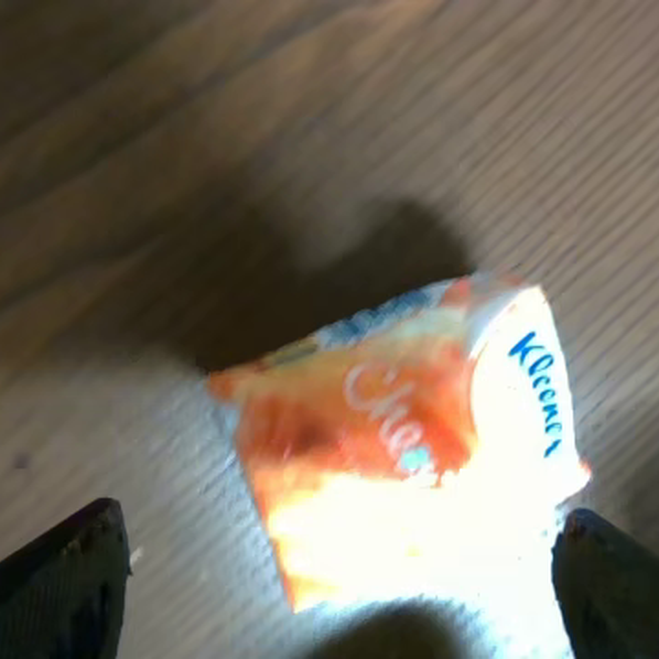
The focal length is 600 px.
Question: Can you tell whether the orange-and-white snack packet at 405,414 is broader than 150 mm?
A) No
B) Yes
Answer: A)

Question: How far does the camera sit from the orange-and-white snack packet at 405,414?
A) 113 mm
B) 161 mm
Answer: A)

